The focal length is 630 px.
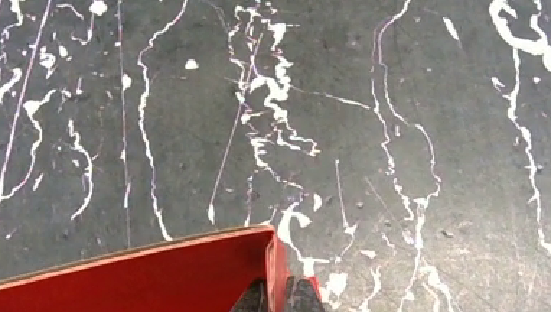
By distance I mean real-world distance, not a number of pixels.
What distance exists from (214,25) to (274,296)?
157 mm

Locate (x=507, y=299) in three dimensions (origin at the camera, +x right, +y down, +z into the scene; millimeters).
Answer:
(81, 50, 209)

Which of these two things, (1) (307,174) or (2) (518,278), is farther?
(1) (307,174)

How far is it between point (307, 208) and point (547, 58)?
107mm

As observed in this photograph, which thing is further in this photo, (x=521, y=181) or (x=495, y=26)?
(x=495, y=26)

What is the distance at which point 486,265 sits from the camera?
214 millimetres

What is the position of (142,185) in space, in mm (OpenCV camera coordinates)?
(-50, 12, 241)

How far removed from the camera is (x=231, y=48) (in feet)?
0.834

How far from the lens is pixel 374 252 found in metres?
0.221

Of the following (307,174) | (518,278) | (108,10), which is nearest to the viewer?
(518,278)

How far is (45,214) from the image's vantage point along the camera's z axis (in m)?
0.243

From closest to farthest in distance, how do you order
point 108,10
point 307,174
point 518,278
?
point 518,278 < point 307,174 < point 108,10

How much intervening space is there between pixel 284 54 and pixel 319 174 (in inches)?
2.00

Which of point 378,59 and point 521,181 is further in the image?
point 378,59

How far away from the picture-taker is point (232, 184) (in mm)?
236

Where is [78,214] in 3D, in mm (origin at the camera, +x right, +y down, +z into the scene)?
(-75, 23, 241)

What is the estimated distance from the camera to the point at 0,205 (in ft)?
0.810

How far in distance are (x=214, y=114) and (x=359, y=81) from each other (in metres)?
0.057

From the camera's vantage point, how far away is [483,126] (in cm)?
23.0

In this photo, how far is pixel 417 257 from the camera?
8.59 inches

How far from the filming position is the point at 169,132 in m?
0.247

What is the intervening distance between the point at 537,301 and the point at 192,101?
0.147 m

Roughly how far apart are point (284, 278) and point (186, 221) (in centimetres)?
9.9
